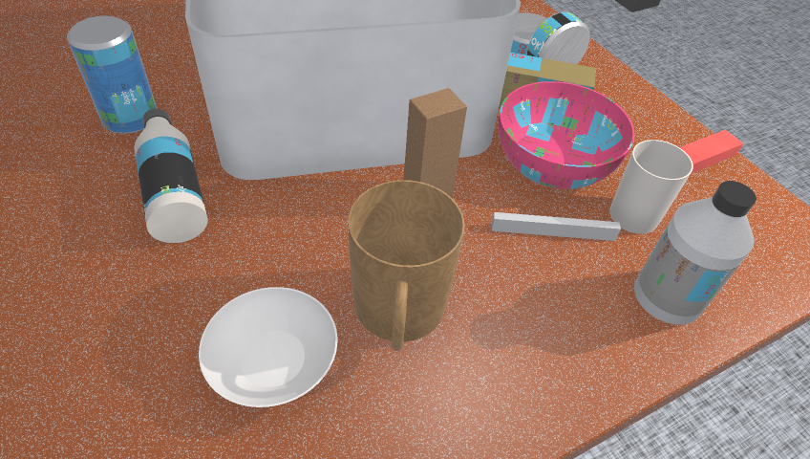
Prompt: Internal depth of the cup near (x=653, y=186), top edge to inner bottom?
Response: 3.2 inches.

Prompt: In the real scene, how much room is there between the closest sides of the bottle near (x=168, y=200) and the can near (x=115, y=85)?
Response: 0.8 inches.

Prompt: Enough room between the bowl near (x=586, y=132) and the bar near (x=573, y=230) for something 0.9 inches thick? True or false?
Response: True.

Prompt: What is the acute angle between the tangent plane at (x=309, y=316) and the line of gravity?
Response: 47°.

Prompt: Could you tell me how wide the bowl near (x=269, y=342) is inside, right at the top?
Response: 4.5 inches.

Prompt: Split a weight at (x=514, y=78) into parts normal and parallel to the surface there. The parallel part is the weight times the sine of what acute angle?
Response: 90°.

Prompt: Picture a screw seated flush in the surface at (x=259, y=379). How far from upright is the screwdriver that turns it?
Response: 0°.

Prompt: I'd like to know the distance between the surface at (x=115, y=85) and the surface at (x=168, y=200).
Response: 7.4 inches.

